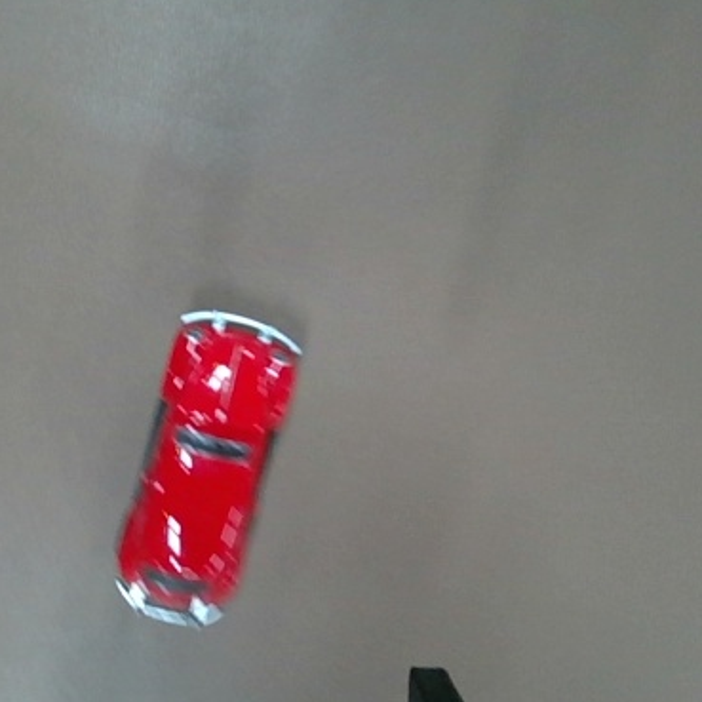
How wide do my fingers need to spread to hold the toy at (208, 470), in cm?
4.2 cm
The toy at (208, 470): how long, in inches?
4.6 in
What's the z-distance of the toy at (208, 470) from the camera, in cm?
25.5 cm
